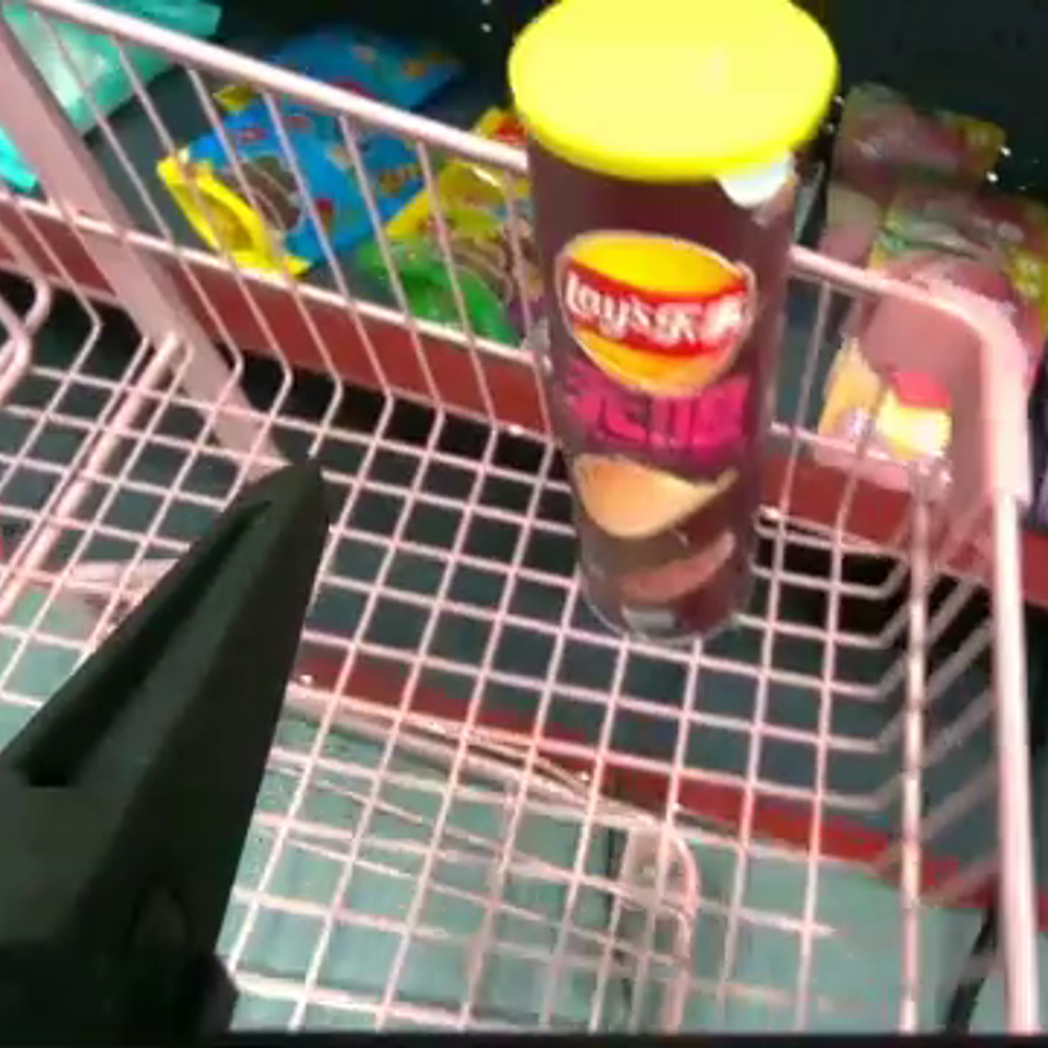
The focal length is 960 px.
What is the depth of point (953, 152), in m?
0.66
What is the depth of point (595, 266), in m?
0.22
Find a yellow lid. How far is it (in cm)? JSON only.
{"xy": [673, 88], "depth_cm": 20.6}
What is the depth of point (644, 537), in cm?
30.0
